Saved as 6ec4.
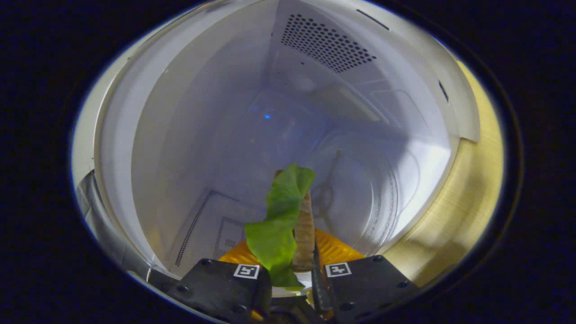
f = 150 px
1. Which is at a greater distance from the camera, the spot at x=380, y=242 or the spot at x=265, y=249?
The spot at x=380, y=242.
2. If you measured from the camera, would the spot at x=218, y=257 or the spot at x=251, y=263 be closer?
The spot at x=251, y=263.
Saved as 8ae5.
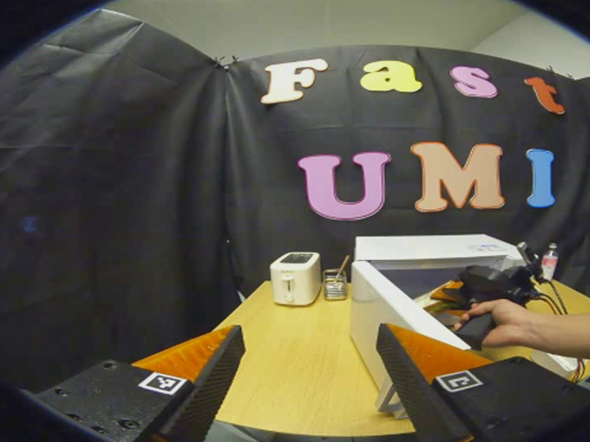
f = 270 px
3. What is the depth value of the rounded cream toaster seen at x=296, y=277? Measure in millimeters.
732 millimetres.
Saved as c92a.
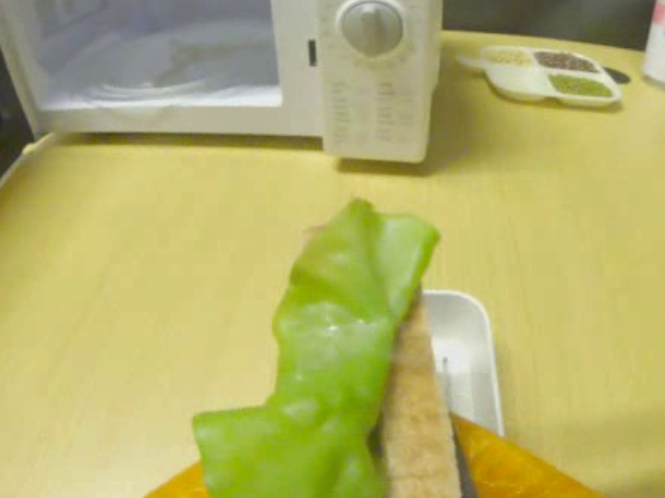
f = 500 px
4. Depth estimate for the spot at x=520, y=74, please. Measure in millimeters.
501 millimetres.
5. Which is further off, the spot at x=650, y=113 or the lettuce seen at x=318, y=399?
The spot at x=650, y=113.
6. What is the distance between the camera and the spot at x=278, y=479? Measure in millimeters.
87 millimetres.
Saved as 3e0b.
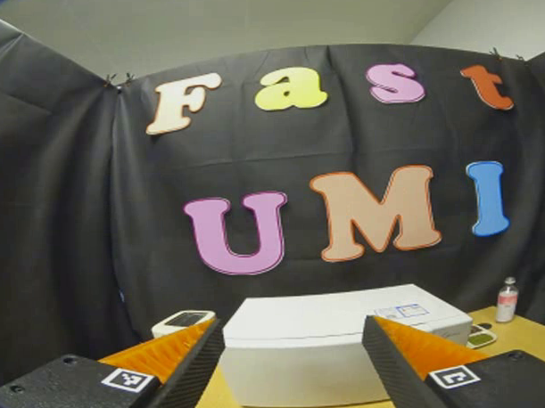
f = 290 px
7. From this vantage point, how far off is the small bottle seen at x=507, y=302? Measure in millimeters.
494 millimetres.
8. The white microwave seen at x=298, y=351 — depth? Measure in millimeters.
331 millimetres.
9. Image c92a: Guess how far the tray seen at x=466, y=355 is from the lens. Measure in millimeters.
241 millimetres.
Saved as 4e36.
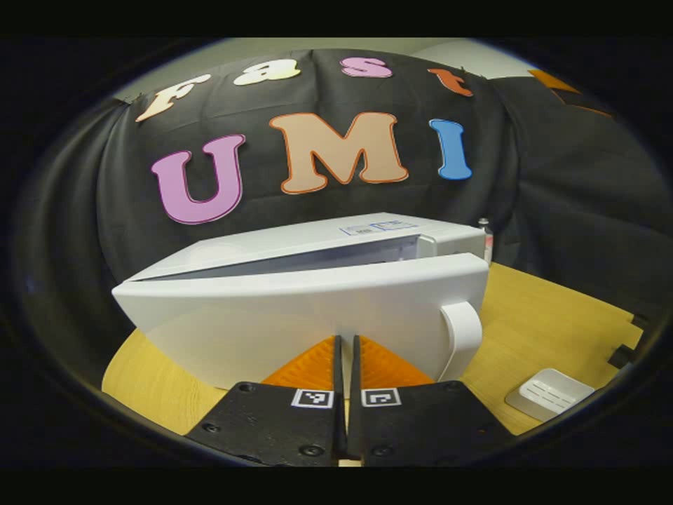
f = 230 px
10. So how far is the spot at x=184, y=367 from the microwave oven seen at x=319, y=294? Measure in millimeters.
203 millimetres.
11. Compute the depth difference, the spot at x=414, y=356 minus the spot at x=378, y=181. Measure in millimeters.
-442 millimetres.
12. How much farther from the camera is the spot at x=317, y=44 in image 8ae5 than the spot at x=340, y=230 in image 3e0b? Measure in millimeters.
111 millimetres.
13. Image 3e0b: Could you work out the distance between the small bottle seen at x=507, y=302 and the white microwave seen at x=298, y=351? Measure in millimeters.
585 millimetres.
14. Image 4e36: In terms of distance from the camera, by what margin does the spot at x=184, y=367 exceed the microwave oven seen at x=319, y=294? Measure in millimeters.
46 millimetres.
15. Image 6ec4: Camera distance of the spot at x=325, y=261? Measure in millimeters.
71 millimetres.
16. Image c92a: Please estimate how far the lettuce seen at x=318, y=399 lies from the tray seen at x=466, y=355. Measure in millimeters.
161 millimetres.
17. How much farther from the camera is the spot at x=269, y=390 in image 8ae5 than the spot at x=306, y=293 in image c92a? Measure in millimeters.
273 millimetres.
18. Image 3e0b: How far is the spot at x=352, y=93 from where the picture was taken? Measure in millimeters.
762 millimetres.
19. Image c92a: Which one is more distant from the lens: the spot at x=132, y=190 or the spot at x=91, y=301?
The spot at x=132, y=190.
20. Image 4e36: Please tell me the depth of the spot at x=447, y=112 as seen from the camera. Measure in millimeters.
526 millimetres.
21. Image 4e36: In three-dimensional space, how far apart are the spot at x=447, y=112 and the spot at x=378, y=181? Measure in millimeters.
386 millimetres.
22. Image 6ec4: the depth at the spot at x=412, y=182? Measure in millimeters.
102 millimetres.
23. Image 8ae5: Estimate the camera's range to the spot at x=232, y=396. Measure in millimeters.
372 millimetres.
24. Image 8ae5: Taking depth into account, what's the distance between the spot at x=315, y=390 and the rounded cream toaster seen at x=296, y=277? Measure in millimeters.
389 millimetres.
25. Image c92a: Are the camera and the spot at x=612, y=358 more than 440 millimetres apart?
Nope.
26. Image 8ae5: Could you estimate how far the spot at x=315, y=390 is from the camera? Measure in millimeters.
381 millimetres.
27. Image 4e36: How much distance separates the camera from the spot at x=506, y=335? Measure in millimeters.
271 millimetres.
